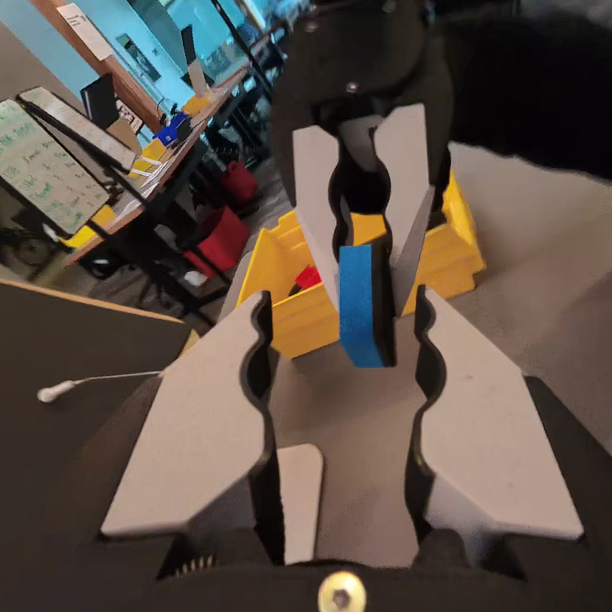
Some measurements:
<question>What distance is there between the yellow bin at (x=308, y=319) and the block at (x=365, y=306)? Measure in m. Just the number.</question>
<answer>0.304</answer>
<question>Which is at a greater distance from the camera, the block at (x=365, y=306) or the yellow bin at (x=308, y=319)?</question>
<answer>yellow bin</answer>
<question>Along the viewing direction, how far away is the point at (x=291, y=158)? Measure in m. Just the number.</question>
<answer>0.208</answer>
<question>I want to know how far the point at (x=155, y=531) is from the camera. Measure in m. Just the number.</question>
<answer>0.061</answer>
<question>Tell me the distance between the point at (x=315, y=406) and the point at (x=457, y=344). Measure in m. Just the number.</question>
<answer>0.371</answer>
<question>Straight-line distance, the point at (x=184, y=597) to the point at (x=291, y=158)? Measure in m. Just the number.</question>
<answer>0.196</answer>
<question>Need to know the nearer one: the point at (x=184, y=597) or the point at (x=212, y=121).</question>
<answer>point at (x=184, y=597)</answer>
<question>Depth reading at the point at (x=315, y=406)? Measure in m. Just the number.</question>
<answer>0.452</answer>
